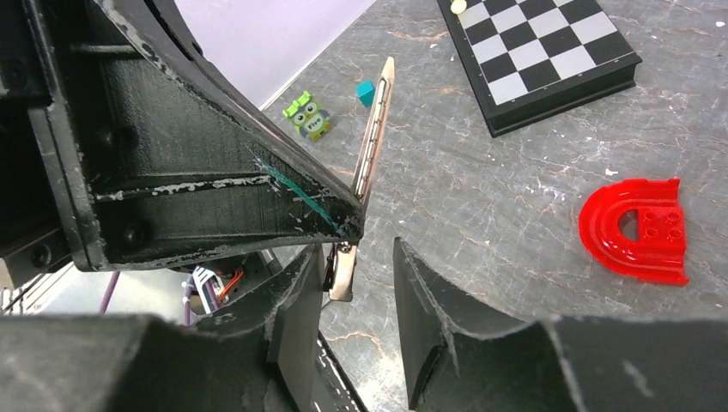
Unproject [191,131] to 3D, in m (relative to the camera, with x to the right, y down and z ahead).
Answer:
(-0.051, -0.023, 0.111)

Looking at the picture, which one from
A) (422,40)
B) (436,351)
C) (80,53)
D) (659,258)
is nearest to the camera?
(436,351)

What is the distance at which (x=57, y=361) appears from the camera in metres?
0.03

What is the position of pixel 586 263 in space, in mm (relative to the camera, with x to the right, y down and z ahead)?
(214, 53, 352)

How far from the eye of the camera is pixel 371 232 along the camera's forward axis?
47.1 centimetres

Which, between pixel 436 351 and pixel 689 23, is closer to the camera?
pixel 436 351

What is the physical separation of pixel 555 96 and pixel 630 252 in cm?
18.1

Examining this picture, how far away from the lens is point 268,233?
0.411ft

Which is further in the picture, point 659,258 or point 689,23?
point 689,23

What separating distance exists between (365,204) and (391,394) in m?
0.31

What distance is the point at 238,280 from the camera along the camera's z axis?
1.696ft

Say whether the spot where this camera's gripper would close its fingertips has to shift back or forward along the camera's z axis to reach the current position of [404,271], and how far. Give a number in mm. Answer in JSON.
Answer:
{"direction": "back", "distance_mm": 33}

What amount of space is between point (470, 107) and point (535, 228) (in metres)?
0.18

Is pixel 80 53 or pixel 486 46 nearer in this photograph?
pixel 80 53

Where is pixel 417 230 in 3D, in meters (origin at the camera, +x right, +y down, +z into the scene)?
(0.066, 0.028, 0.443)

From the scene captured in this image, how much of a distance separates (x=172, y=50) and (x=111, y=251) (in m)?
0.06

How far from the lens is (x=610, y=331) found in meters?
0.03

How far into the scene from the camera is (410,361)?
0.10m

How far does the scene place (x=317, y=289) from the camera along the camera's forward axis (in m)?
0.13

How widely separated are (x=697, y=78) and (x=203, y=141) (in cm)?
48.6

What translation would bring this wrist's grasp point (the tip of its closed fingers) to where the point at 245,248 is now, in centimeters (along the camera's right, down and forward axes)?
(-3.7, -0.3, -2.8)

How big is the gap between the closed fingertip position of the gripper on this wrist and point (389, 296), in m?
0.29

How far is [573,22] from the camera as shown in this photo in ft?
1.40

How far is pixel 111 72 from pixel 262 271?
0.43 m

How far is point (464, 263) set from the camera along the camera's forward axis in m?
0.40

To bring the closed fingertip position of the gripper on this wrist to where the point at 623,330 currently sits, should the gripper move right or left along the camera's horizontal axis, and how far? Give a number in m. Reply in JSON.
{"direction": "right", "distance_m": 0.025}

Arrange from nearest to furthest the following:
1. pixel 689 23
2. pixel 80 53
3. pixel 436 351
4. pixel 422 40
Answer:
pixel 436 351 < pixel 80 53 < pixel 689 23 < pixel 422 40
